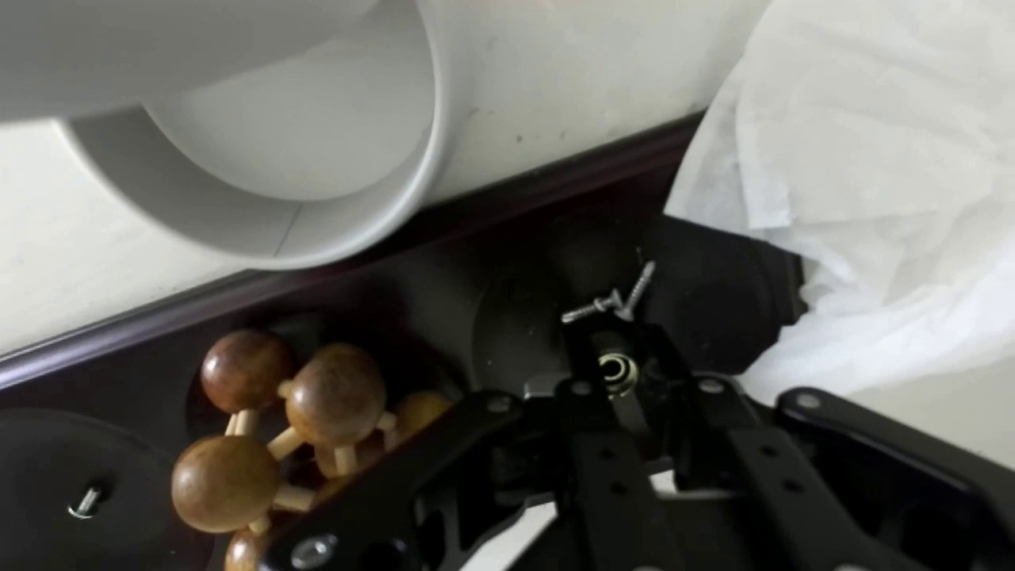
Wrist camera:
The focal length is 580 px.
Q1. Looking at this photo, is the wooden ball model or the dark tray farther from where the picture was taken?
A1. the dark tray

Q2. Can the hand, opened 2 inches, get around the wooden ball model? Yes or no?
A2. yes

